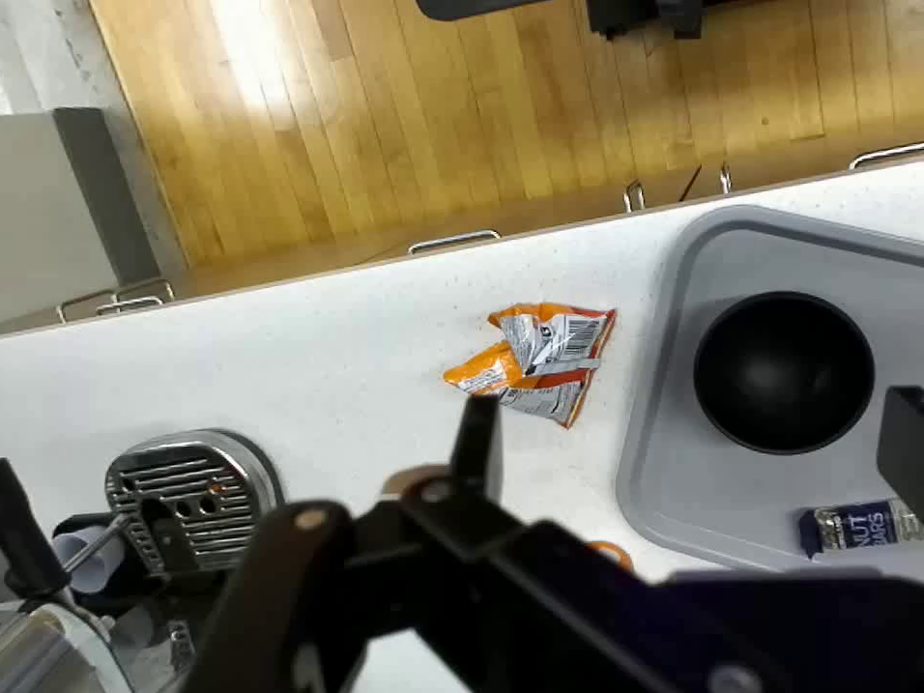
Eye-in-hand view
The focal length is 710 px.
**Please report the distance between the lens and the grey tray.
[1] 60.5 cm
[2] 124.4 cm**
1

**Please report the distance between the lens and the black footed bowl.
[1] 54.7 cm
[2] 88.8 cm**
1

**Please report the distance between the lens and the nut bar.
[1] 108.7 cm
[2] 29.5 cm
[3] 56.6 cm**
3

**Please report the distance between the lens and the crumpled orange snack bag.
[1] 55.2 cm
[2] 96.5 cm**
1

**Can the hand, opened 6 cm, get around the black footed bowl?
[1] No
[2] Yes**
1

